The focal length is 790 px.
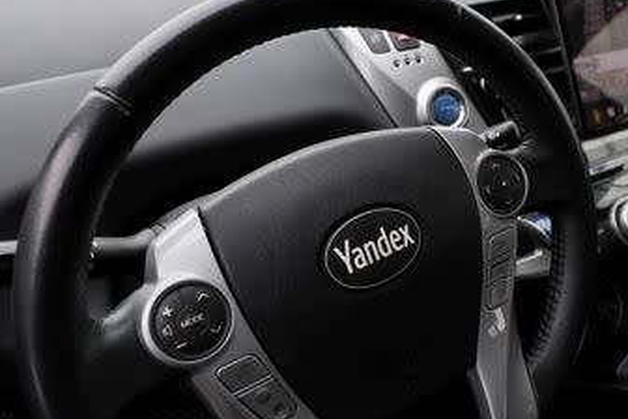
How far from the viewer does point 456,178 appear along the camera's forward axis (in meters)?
0.80

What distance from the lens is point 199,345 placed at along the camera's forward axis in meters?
0.69

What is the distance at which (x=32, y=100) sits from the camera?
0.97 meters

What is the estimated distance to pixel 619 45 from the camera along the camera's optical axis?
51.4 inches

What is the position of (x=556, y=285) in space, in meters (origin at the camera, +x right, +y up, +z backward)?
(0.28, -0.09, -0.86)

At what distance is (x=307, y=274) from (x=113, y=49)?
490 millimetres

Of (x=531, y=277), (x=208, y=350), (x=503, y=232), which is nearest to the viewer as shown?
(x=208, y=350)

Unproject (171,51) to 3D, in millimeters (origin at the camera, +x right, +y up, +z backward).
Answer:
(-110, 127, -649)

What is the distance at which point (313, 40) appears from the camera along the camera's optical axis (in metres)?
1.15

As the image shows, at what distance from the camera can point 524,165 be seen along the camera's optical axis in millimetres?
852

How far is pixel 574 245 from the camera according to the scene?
86 centimetres

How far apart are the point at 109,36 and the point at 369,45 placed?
0.35 metres

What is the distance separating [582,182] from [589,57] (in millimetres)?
507

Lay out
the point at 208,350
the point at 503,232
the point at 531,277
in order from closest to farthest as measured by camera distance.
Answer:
the point at 208,350
the point at 503,232
the point at 531,277

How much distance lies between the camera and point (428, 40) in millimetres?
773

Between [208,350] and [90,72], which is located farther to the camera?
[90,72]

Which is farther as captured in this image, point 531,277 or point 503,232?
point 531,277

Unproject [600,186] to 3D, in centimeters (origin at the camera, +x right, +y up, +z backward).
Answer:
(49, 4, -128)

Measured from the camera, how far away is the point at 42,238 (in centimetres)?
63

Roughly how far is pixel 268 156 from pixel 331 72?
0.16m

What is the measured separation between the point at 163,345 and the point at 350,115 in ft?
1.69

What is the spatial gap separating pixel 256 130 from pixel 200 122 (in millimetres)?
76
